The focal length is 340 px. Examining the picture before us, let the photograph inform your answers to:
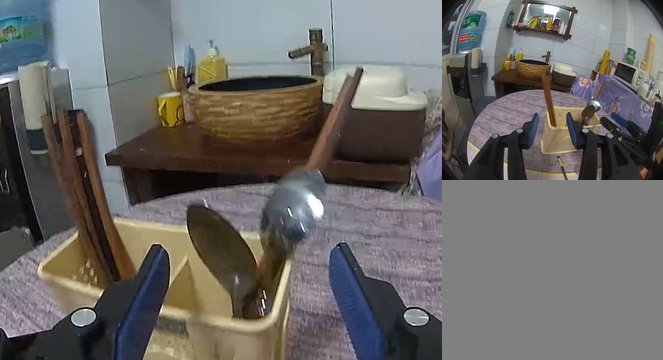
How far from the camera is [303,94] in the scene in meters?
0.767

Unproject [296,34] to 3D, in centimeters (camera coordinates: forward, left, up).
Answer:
(105.3, -24.7, 48.3)

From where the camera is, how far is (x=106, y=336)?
0.076m

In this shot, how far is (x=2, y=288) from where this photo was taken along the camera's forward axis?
38.8 centimetres

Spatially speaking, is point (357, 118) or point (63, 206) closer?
point (357, 118)

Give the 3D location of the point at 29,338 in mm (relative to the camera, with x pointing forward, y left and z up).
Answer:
(75, 52, -43)

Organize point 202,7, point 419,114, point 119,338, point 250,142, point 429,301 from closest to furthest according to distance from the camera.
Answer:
1. point 119,338
2. point 429,301
3. point 419,114
4. point 250,142
5. point 202,7

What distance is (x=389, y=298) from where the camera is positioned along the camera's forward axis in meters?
0.083

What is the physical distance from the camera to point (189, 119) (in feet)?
3.798

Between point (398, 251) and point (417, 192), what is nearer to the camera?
point (398, 251)

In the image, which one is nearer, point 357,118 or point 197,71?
point 357,118

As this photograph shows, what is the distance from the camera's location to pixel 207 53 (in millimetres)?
1188

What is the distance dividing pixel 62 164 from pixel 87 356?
0.171 m

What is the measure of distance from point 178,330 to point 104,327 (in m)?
0.080

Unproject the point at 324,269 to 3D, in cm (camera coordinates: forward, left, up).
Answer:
(38.5, -12.1, -10.7)

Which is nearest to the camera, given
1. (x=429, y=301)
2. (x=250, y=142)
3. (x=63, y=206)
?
(x=429, y=301)

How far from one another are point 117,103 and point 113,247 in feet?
2.709

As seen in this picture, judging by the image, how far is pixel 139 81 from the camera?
1060mm

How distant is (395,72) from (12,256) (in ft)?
4.005

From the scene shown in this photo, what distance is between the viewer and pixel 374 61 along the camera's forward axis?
994 millimetres

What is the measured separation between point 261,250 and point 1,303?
14.70 inches

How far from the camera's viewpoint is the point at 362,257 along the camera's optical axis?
390 millimetres

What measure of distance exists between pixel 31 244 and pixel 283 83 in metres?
0.904
